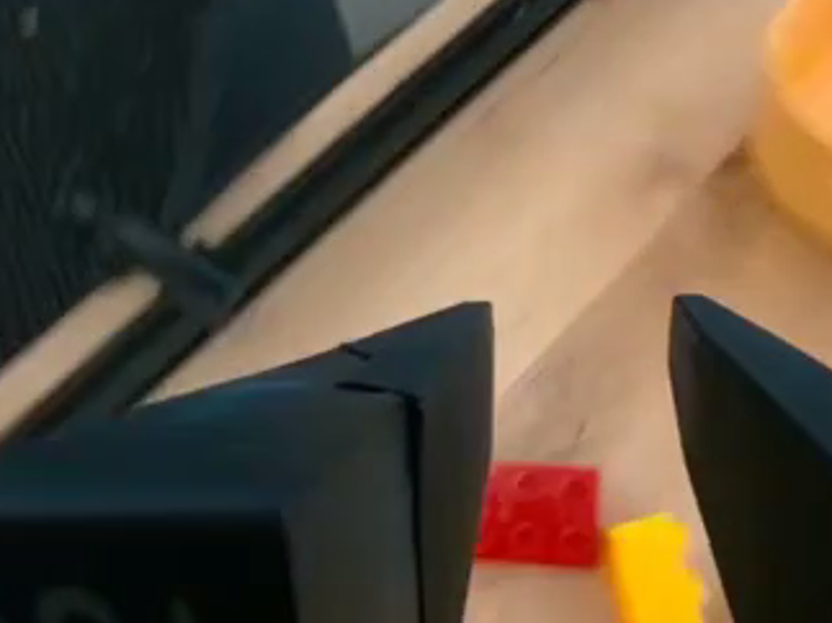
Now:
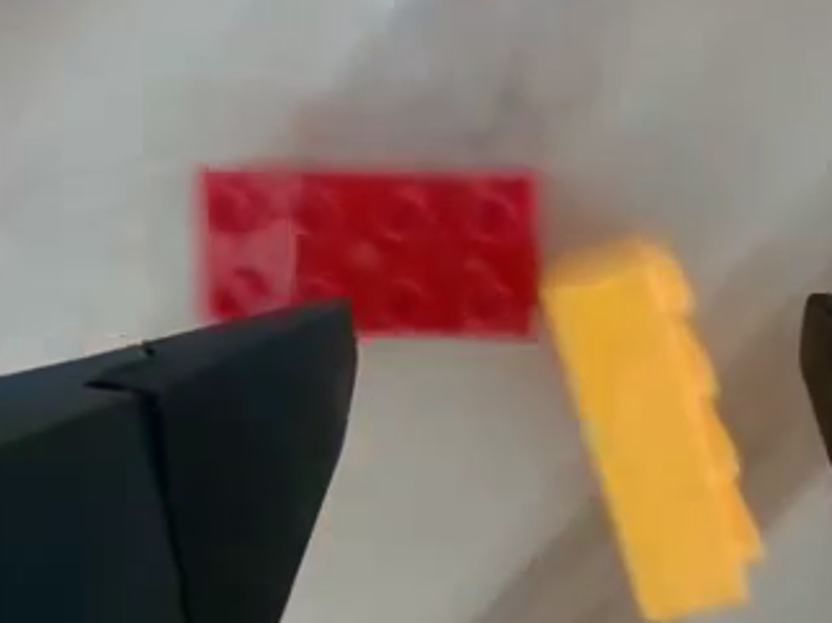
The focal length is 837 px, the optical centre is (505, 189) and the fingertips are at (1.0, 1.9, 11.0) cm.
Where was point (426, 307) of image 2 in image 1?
[536, 547]
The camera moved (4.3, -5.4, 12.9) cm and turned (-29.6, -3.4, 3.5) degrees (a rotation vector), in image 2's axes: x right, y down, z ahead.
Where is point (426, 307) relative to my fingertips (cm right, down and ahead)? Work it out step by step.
Same point in image 1: (536, 547)
Lens distortion: small
Corrected for the turn = (536, 547) rotated by (29.6, 3.4, -3.5) degrees = (590, 91)
Shift in y = 91 − 307 = -216 px
Pixels from centre = 91 − 189 = -98 px
Depth = (focal length × move down − pixels from centre × move ahead) ÷ shift = (837 × (-5.4) − (-98) × 12.9) ÷ (-216) = (-4519.8 − (-1264.2)) ÷ (-216) = -3255.6 ÷ (-216) = 15.1 cm
Right of the camera = (x − centre x) × depth ÷ focal length = (426 − 505) × 15.1 ÷ 837 = -1.4 cm
Down from the camera = (y − centre y) × depth ÷ focal length = (307 − 189) × 15.1 ÷ 837 = 2.1 cm
From the fingertips = (right, down, depth) − fingertips = (-1.4, 2.1, 15.1) − (1.0, 1.9, 11.0) = (-2.4, 0.2, 4.1) cm
If I closed now, would that point be between the fingertips? no
